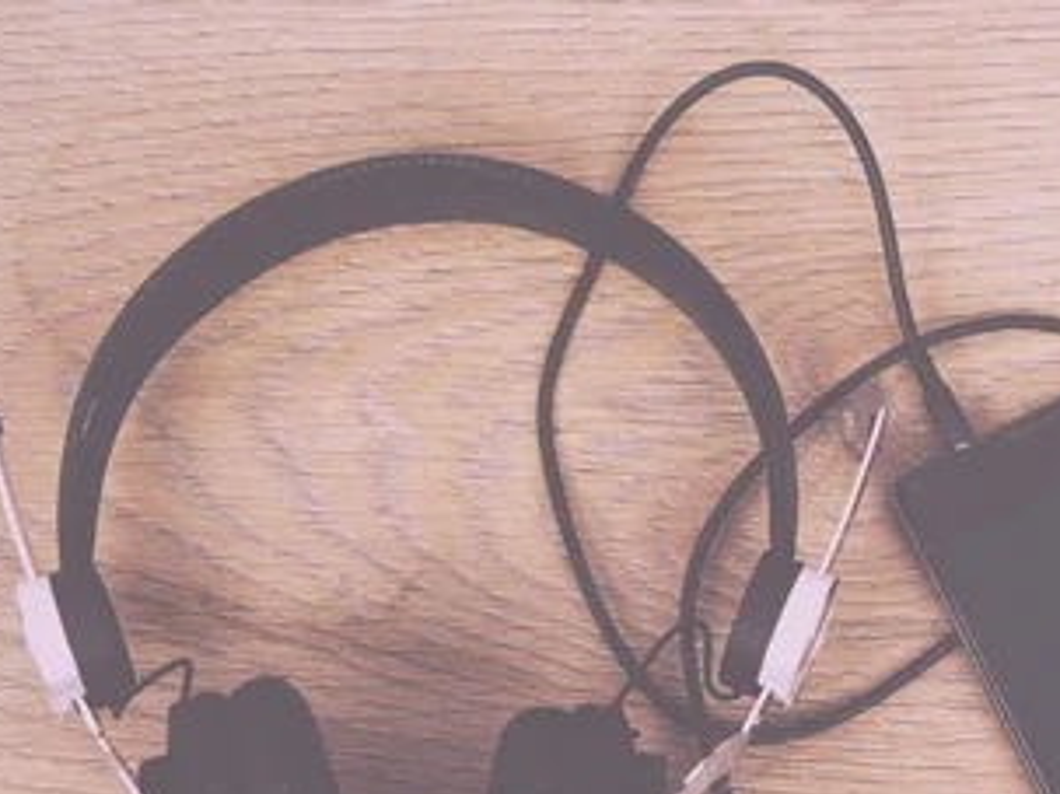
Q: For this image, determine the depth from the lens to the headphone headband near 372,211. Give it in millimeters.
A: approx. 538 millimeters
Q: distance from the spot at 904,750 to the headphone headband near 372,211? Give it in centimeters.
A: approx. 17.9 centimeters
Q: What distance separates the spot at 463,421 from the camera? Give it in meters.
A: approx. 0.583 meters
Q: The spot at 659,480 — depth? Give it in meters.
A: approx. 0.585 meters
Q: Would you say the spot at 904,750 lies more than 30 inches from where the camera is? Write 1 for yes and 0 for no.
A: 0
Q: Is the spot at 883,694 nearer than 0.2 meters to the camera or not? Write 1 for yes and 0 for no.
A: 0
